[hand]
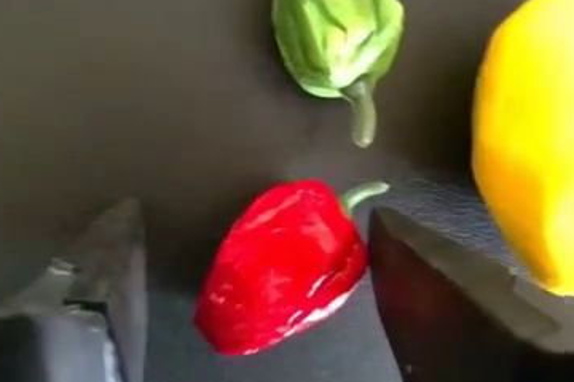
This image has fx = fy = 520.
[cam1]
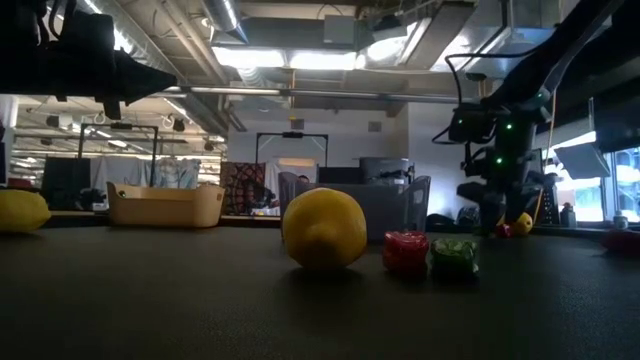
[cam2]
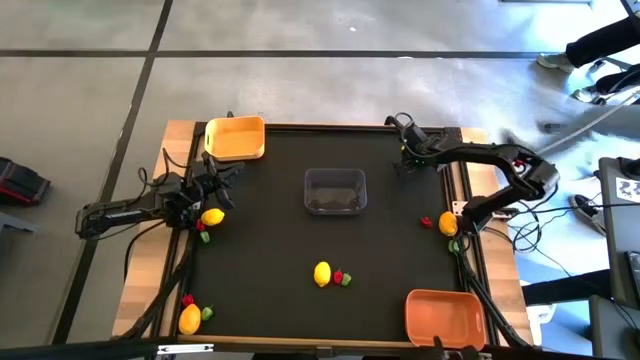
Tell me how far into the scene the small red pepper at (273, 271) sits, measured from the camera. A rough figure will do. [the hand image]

9 centimeters.

